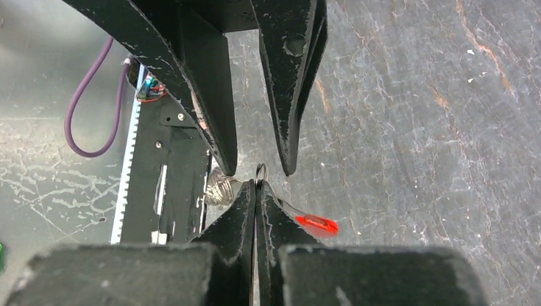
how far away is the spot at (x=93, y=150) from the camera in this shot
around 46.6 centimetres
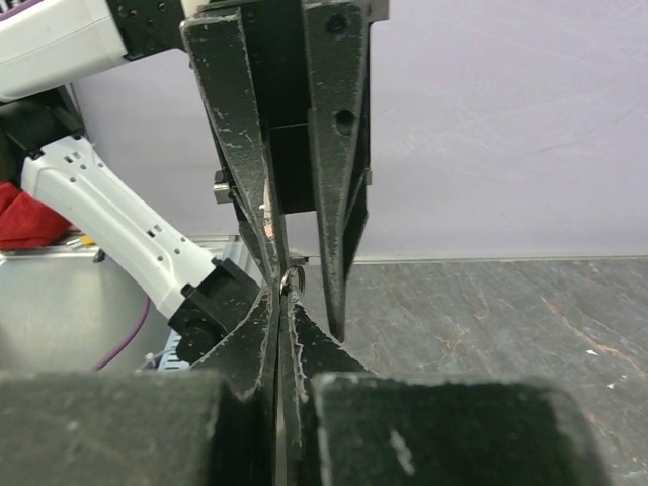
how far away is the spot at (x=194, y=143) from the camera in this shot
around 65.7 centimetres
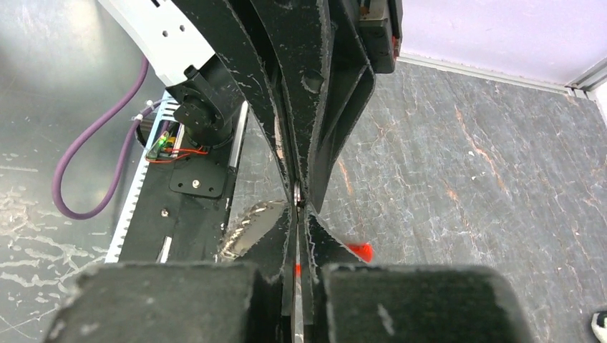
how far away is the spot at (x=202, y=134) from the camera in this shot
around 39.3 centimetres
